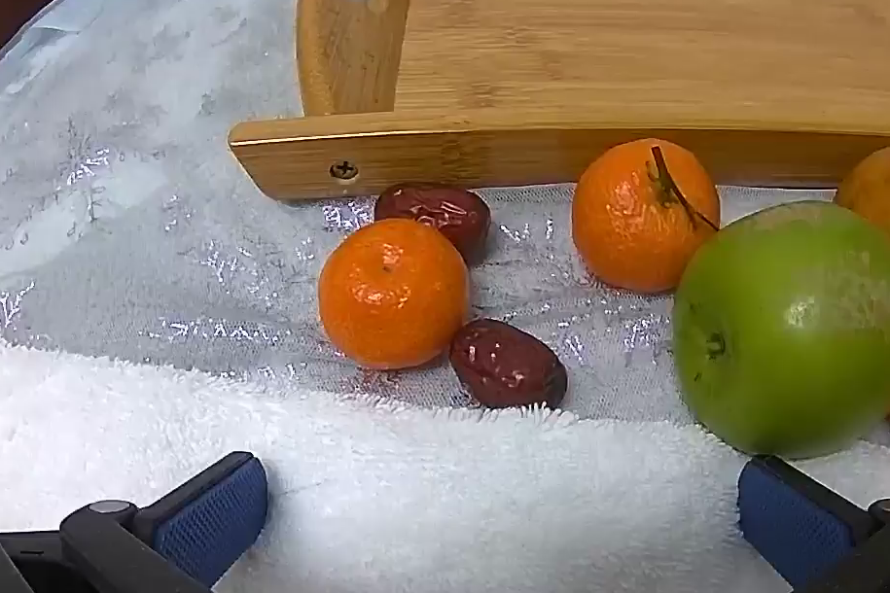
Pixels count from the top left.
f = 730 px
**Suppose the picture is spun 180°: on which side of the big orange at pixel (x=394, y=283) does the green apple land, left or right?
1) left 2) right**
1

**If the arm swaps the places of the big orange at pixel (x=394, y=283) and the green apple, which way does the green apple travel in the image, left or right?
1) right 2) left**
2

